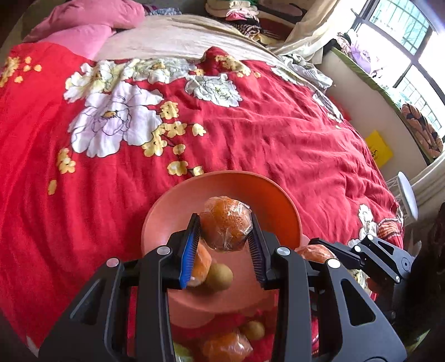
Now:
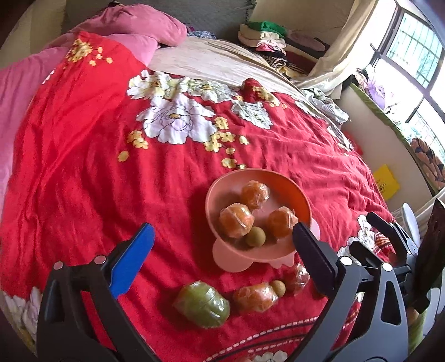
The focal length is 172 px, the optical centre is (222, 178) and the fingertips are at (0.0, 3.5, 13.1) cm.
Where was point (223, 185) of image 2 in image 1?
[168, 206]
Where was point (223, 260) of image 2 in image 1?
[176, 317]
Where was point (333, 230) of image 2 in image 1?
[329, 238]
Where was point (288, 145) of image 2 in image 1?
[263, 125]
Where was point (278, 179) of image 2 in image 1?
[251, 182]
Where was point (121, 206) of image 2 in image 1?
[56, 255]
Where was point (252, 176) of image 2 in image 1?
[211, 185]
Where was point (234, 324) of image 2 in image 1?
out of view
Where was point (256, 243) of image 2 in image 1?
[218, 286]
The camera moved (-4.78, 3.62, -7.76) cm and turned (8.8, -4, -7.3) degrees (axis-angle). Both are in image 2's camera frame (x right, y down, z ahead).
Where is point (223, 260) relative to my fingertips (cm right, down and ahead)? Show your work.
Match in image 1: (176, 317)
Lens distortion: too large to triangulate
Estimated depth ≈ 16.7 cm
Right of the camera ≈ 0.1 cm
Down from the camera ≈ 8.7 cm
Offset = (right, down, depth) - fingertips = (0.1, 8.7, 16.7) - (0.0, 3.5, 13.1) = (0.1, 5.2, 3.6) cm
Between the fingers? no
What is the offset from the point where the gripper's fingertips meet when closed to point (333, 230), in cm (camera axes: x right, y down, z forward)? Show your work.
Match in image 1: (329, 238)
Lens distortion: large, but it has little effect on this depth
Corrected for the turn = (329, 238) rotated by (-8.8, 4, 7.3) degrees = (344, 290)
Parallax in y = 290 - 230 = 60 px
Pixels from centre = 290 - 178 = 112 px
Depth = (focal length · move down - pixels from centre · move ahead) / parallax = (172 · 3.62 - 112 · (-7.76)) / 60 = (622.64 - (-869.12)) / 60 = 1491.76 / 60 = 24.9 cm
Right of the camera ≈ 19.7 cm
Down from the camera ≈ 9.2 cm
Offset = (right, down, depth) - fingertips = (19.7, 9.2, 24.9) - (0.0, 3.5, 13.1) = (19.7, 5.7, 11.8) cm
Between the fingers? no
